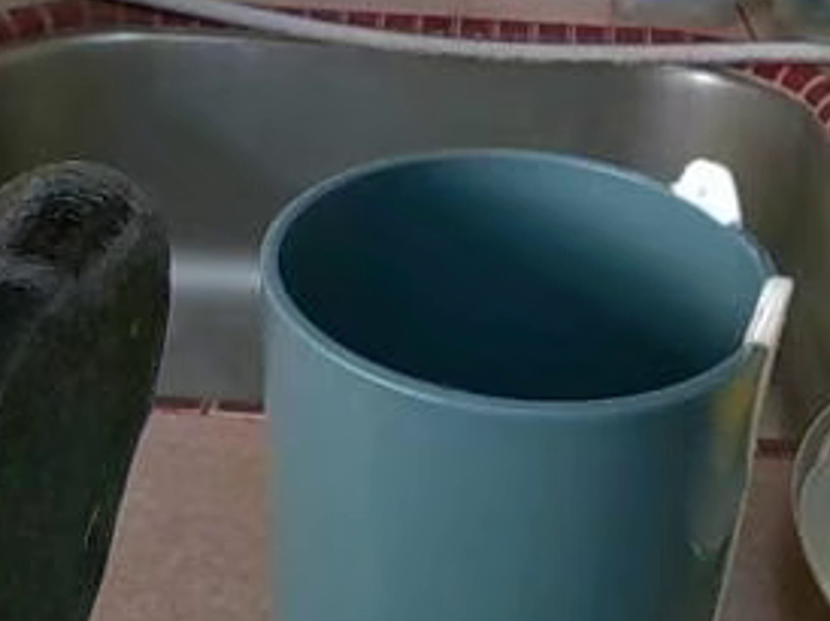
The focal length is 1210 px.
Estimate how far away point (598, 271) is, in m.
0.23
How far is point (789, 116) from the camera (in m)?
0.56
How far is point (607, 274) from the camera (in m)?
0.23
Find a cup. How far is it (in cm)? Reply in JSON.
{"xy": [519, 343], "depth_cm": 24.0}
